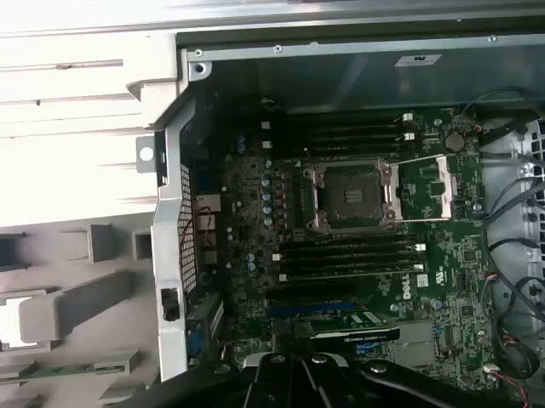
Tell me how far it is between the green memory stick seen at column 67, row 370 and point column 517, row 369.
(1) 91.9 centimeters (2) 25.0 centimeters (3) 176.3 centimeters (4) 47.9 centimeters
(4) 47.9 centimeters
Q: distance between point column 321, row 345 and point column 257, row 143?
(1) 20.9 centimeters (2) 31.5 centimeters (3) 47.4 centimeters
(1) 20.9 centimeters
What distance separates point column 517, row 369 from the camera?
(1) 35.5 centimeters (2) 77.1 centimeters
(1) 35.5 centimeters
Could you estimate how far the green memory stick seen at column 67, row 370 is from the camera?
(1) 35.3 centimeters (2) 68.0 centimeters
(1) 35.3 centimeters
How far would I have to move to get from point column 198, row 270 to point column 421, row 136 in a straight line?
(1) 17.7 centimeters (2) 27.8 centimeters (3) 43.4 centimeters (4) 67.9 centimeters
(2) 27.8 centimeters
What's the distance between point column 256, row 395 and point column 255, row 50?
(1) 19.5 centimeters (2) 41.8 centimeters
(1) 19.5 centimeters
